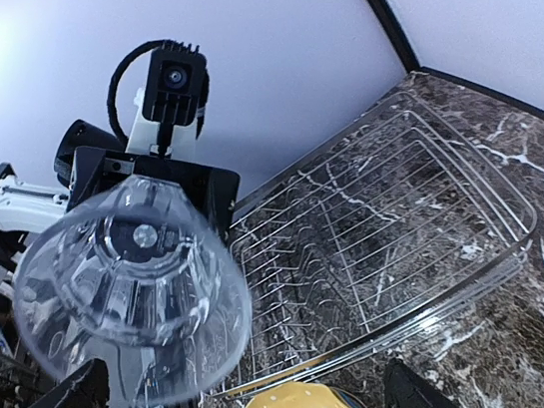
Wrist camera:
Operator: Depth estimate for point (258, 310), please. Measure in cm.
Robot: About 53.6cm.
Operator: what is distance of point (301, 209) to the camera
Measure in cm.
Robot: About 62.8cm.
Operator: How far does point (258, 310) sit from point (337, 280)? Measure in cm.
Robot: About 14.3cm.
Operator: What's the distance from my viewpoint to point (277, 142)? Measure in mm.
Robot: About 730mm.
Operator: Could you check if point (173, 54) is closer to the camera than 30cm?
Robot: Yes.
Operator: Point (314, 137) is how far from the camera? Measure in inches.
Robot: About 29.5in.
